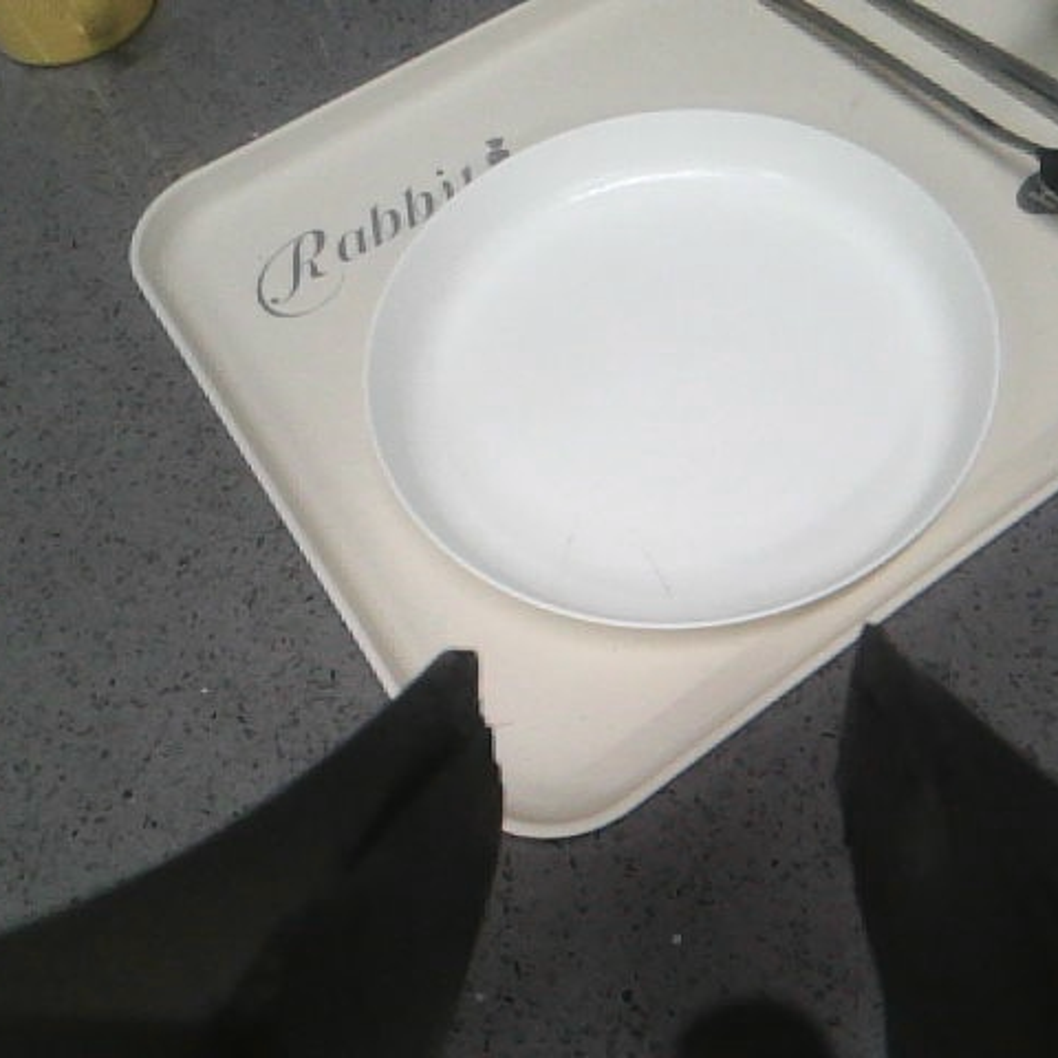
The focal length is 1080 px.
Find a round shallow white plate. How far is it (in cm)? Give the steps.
Pixel: (684, 362)
Edge pixels: (369, 369), (997, 369)
Apparent size = 997 − 369 = 628 px
True size ≈ 18.2 cm
Distance from the camera = focal length × true size ÷ apparent size = 1080 × 18.2 ÷ 628 = 31.3 cm
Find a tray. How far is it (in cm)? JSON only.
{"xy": [267, 252], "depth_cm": 36.7}
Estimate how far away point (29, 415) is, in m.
0.342
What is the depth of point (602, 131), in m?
0.361
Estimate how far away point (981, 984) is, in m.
0.083
